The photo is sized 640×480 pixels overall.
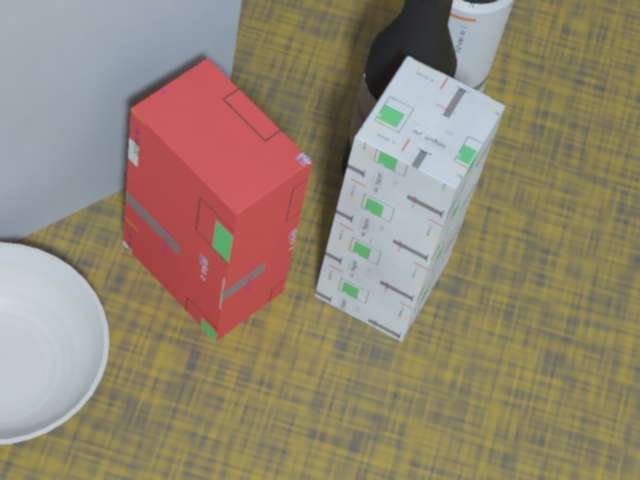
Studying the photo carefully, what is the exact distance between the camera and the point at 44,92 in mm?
1137

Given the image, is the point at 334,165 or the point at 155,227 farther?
the point at 334,165

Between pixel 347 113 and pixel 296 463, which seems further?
pixel 347 113

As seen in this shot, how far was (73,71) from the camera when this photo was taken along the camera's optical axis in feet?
3.732

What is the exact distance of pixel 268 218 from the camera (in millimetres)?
1147

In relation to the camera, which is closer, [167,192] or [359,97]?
[167,192]

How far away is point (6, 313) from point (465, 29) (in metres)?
0.372

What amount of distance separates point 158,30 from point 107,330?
0.200 metres

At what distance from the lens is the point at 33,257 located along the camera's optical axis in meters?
1.222

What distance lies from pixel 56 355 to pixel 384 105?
0.950 ft

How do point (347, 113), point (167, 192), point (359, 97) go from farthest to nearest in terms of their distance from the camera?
point (347, 113), point (359, 97), point (167, 192)

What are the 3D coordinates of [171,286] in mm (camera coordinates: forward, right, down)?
(1252, -102, 32)

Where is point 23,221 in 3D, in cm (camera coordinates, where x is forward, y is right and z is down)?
(125.3, -20.4, -1.3)

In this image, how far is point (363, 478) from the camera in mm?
1210

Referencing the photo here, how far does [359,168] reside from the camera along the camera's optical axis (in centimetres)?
112.6

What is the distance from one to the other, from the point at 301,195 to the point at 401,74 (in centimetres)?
10.2

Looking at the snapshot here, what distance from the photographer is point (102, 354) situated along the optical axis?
1188 millimetres

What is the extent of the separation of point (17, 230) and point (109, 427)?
0.157 metres

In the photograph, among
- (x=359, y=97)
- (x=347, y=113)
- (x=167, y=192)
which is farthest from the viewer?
(x=347, y=113)

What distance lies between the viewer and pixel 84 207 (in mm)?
1289

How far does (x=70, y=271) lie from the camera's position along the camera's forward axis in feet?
3.986

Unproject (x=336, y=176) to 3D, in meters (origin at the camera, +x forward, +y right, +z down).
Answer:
(1.329, 0.012, -0.046)

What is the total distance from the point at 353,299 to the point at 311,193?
104mm
